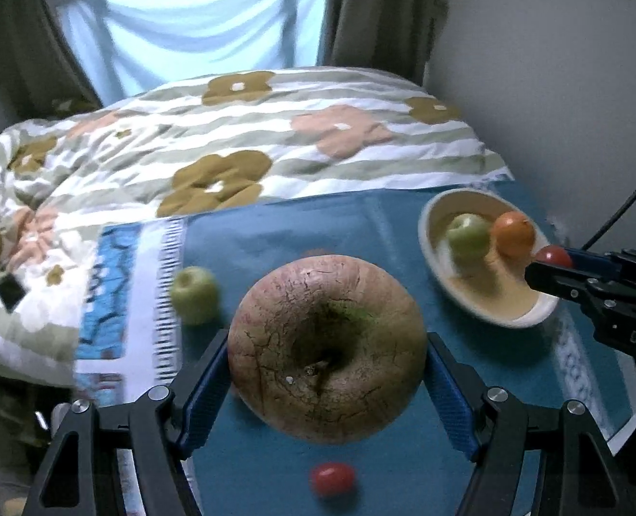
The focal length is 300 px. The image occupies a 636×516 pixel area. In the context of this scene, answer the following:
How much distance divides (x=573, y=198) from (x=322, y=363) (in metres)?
0.996

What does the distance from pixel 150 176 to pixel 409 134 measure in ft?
2.462

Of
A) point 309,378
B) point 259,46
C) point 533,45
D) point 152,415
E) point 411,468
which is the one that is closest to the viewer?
point 152,415

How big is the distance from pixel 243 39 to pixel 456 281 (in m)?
1.440

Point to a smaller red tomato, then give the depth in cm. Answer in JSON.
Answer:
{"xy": [332, 477], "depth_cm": 17.4}

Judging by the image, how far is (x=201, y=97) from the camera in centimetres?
90.8

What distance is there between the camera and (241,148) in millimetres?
715

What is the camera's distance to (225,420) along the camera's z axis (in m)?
0.216

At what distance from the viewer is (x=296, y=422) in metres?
0.081

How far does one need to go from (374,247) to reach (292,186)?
0.372 metres

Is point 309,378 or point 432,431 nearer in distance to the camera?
point 309,378

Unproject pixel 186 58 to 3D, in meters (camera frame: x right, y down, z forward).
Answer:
(-0.648, -0.962, 1.084)

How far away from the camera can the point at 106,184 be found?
2.148 feet

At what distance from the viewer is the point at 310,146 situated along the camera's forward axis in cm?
73.9

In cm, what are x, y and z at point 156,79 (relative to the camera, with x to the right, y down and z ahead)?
(-81.5, -88.6, 111.3)

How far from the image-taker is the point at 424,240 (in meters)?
0.296

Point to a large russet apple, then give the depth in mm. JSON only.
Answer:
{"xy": [327, 353], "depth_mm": 88}

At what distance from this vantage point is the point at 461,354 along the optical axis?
256 millimetres

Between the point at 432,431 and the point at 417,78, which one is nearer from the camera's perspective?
the point at 432,431
